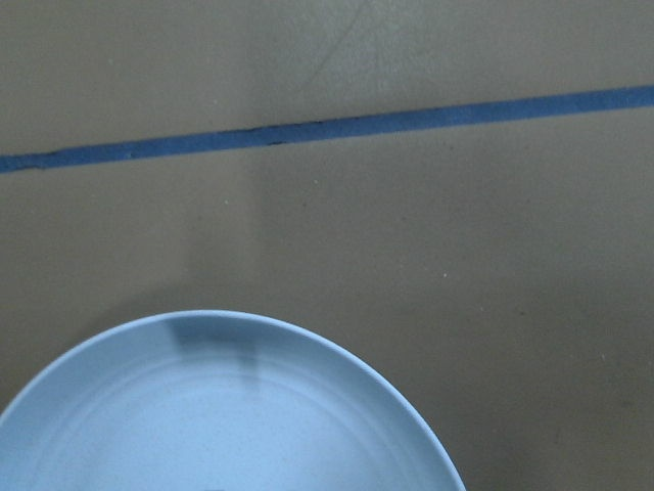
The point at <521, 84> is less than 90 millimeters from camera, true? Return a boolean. False
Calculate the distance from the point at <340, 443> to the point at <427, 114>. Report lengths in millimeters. 161
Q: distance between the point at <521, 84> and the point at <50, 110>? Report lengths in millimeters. 242
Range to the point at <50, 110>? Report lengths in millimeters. 251
